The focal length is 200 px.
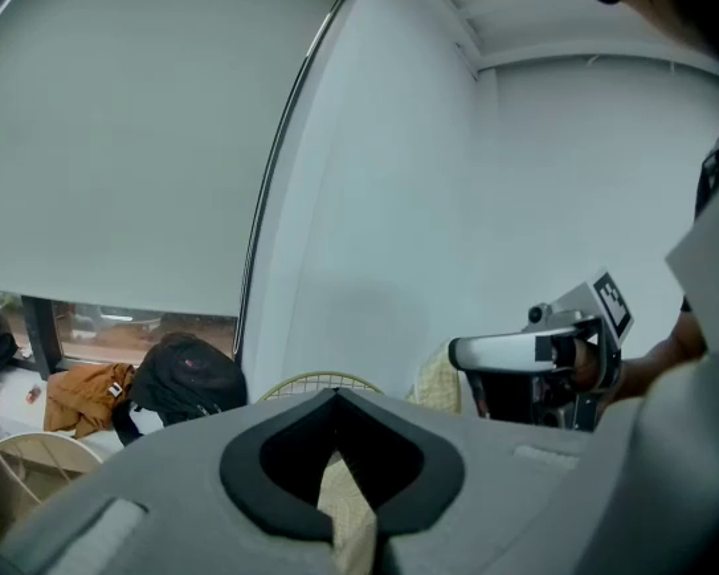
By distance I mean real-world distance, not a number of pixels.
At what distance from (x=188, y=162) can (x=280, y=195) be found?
13.31 inches

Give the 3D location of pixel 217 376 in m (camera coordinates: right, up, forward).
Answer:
(-0.473, -0.305, 0.545)

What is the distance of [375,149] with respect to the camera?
64.8 centimetres

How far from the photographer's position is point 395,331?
3.238ft

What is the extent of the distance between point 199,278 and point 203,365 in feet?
0.98

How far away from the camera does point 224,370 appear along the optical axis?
0.59 m

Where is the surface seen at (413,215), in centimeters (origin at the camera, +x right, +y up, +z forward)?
(24.5, 32.2, 86.1)

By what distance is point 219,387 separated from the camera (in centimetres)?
51.4

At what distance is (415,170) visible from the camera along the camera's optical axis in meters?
0.80

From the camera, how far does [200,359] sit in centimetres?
54.5

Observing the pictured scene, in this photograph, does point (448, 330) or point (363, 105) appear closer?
point (363, 105)

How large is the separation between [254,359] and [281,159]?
0.66 m

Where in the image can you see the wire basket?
(314, 383)

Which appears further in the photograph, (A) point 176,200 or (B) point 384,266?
(B) point 384,266

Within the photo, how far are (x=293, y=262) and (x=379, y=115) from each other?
0.63 m

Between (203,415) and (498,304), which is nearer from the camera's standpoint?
(203,415)

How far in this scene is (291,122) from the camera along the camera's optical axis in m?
0.56

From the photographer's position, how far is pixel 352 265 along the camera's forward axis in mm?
717
